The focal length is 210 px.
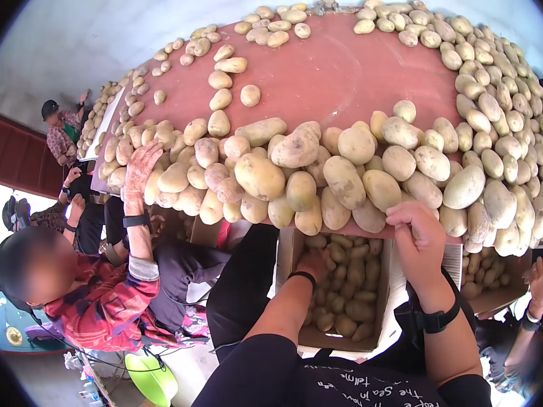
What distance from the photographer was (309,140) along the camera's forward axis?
0.323 meters

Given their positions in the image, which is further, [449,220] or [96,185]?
[96,185]

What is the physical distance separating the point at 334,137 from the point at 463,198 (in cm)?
26.4

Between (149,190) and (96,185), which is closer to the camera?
(149,190)

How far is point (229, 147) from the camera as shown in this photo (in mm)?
394

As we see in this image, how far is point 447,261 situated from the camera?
1.403 feet

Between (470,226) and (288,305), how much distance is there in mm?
352

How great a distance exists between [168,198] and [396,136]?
1.579 feet

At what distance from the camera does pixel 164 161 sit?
510mm

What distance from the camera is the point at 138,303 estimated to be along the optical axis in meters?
0.391

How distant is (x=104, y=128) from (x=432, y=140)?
4.570 ft

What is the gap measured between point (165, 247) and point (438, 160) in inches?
23.74

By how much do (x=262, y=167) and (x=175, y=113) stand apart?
47.4 centimetres

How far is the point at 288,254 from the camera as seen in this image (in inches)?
22.63

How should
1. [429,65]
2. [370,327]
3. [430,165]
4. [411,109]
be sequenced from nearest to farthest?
[430,165] < [411,109] < [429,65] < [370,327]

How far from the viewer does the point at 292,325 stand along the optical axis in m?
0.302

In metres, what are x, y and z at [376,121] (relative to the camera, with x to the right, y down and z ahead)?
(0.197, -0.155, 0.336)

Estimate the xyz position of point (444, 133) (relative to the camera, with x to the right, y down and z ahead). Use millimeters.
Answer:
(328, -132, 279)

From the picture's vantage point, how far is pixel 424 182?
0.268m

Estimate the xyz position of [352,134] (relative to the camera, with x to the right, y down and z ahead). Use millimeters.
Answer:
(129, -112, 305)

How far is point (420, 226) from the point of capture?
0.679 feet

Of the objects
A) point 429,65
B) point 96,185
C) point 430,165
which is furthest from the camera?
point 96,185

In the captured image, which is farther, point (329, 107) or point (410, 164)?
point (329, 107)
